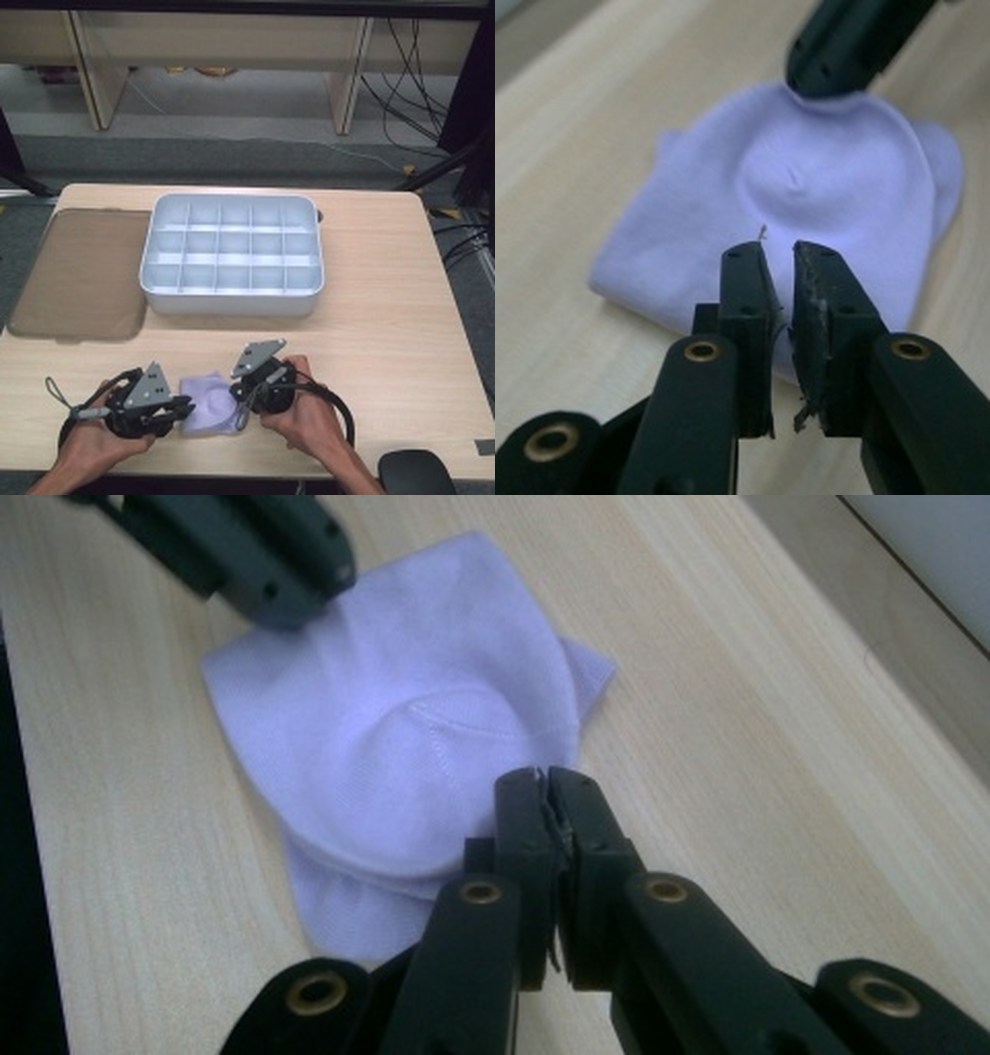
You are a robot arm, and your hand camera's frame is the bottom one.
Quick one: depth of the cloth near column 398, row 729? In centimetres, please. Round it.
10cm

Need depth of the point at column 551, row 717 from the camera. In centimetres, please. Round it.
10cm

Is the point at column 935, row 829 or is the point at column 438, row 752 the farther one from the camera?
the point at column 935, row 829

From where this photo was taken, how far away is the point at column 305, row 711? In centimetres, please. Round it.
11cm

